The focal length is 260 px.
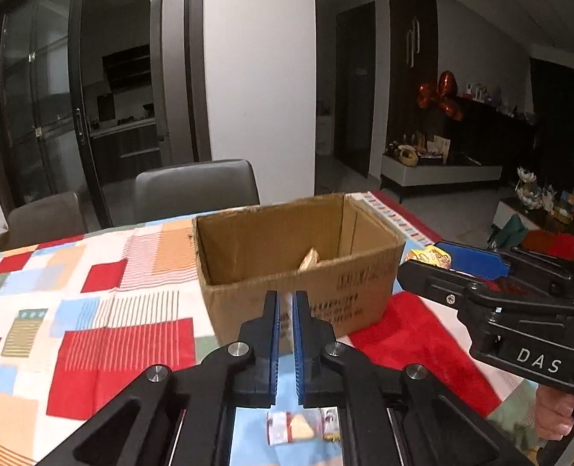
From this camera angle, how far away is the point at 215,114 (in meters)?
1.227

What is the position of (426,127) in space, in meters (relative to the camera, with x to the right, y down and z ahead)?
(1.497, -1.122, 2.372)

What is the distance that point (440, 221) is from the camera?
2.091 m

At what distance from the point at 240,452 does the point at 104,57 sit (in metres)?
3.876

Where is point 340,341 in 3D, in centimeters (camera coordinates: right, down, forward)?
(7.6, 15.3, 34.6)

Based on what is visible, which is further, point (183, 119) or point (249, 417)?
point (183, 119)

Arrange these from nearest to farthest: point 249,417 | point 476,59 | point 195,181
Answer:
point 249,417
point 195,181
point 476,59

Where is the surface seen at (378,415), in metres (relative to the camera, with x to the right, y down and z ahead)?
(0.023, 0.046, 0.051)

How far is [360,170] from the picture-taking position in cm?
308.0

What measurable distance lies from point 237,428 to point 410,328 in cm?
28.3

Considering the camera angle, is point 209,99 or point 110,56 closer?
point 209,99

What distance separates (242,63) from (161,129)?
64.6 cm

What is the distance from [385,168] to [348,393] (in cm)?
272.2

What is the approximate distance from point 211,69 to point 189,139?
425mm

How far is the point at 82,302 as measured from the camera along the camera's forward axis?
384mm

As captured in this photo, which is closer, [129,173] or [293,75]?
[293,75]

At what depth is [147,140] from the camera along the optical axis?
9.202 feet

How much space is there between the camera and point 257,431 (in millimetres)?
235

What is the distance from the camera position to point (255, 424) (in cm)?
24.2

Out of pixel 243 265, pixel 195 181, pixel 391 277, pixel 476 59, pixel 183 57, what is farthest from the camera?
pixel 476 59

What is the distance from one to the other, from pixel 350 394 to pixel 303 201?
33.6 cm

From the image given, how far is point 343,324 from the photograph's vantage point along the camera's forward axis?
328 mm

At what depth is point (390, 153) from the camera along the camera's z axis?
2.394 metres
